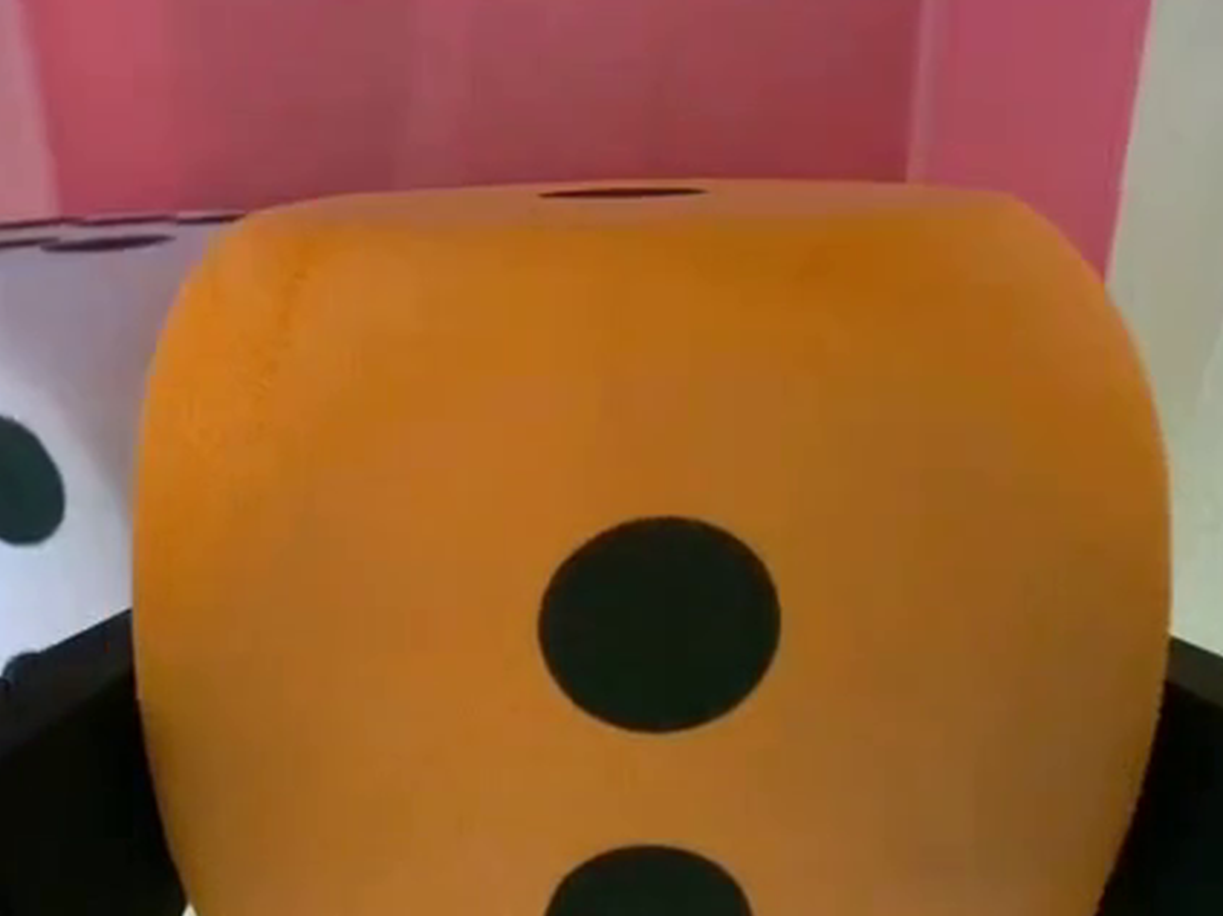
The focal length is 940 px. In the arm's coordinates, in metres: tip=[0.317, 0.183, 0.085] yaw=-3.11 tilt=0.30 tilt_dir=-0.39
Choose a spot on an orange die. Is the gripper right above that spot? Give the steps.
Orange die: at (649, 492)
Spot straight below the gripper: (598, 605)
Gap right in the picture ≈ 0.011 m
Gap up in the picture ≈ 0.026 m
Picture right, in the arm's axes = (cos(yaw), sin(yaw)) = (cos(-3.11), sin(-3.11)) = (-1.000, -0.032)
Picture up, in the arm's axes = (-sin(yaw), cos(yaw)) = (0.032, -1.000)
Move = gap right * picture right + gap up * picture up = 0.011 * (-1.000, -0.032) + 0.026 * (0.032, -1.000) = (-0.010, -0.026) m
Goal = tip + move = (0.317, 0.183) + (-0.010, -0.026) = (0.307, 0.157) m
Distance to move = sqrt((-0.010)^2 + (-0.026)^2) = 0.028 m
Lined up (within 0.02 m)? 0.028 >= 0.02, so no
